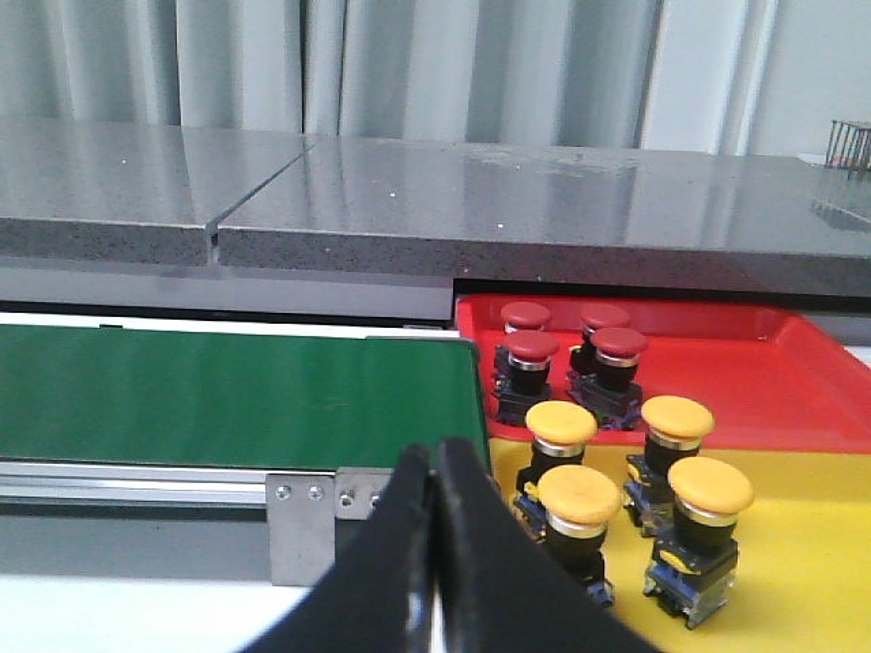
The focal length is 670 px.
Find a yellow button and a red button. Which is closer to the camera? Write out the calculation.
Yellow button: pixel (576, 493), depth ≈ 30.9 cm
Red button: pixel (615, 340), depth ≈ 46.2 cm
Depths: 30.9 < 46.2
Answer: yellow button
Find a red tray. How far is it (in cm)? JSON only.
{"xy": [781, 388], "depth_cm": 56.2}
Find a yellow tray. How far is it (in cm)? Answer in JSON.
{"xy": [799, 597], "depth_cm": 35.2}
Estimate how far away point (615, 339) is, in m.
0.464
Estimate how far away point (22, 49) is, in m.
1.187
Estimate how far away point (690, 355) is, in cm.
61.4
